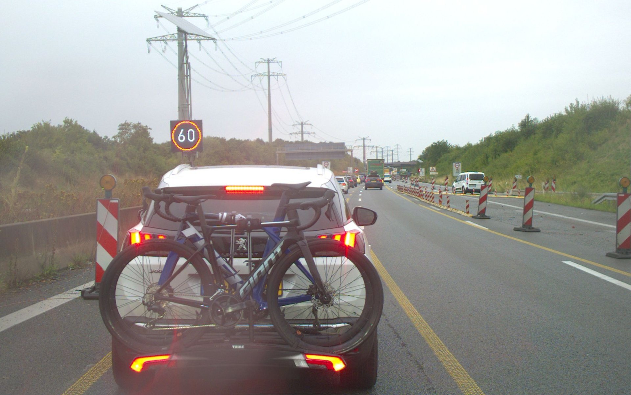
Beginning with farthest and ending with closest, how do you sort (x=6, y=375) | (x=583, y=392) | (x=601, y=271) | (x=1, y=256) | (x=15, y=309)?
(x=601, y=271) > (x=1, y=256) > (x=15, y=309) > (x=6, y=375) > (x=583, y=392)

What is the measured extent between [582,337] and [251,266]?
4763mm

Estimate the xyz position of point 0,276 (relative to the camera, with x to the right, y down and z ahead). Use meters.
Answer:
(-3.83, 1.00, 13.79)

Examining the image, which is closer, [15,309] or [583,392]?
[583,392]

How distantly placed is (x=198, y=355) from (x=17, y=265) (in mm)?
8873

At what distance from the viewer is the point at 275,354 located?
6.35m

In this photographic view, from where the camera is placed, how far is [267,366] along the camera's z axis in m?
6.42

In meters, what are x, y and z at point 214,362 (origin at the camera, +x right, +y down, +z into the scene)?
(-0.56, 0.94, 6.32)

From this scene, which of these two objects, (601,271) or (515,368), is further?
(601,271)

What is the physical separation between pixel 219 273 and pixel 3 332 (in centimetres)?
442

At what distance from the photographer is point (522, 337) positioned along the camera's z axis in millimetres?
10635

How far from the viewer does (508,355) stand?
955cm

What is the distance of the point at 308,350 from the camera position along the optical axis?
21.0 feet

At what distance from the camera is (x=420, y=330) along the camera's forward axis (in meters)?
10.8

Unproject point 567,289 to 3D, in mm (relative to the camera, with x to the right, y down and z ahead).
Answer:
(3408, 1274, 15093)

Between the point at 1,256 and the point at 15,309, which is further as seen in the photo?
the point at 1,256

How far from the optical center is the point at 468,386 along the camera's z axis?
8.23 meters

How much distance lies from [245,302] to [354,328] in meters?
0.67

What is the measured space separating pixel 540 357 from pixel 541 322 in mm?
2185

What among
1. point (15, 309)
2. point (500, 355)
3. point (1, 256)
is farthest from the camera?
point (1, 256)

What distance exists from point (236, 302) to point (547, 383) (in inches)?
105

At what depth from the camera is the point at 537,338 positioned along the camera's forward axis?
10618 millimetres

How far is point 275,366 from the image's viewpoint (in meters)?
6.42
